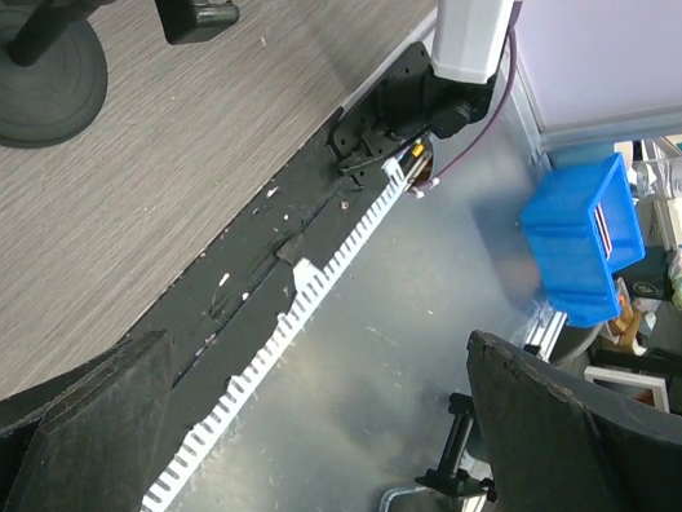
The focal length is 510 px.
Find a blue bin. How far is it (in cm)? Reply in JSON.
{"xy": [588, 237], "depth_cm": 72.0}
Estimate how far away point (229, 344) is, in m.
0.45
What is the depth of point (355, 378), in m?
0.56
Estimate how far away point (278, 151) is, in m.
0.48
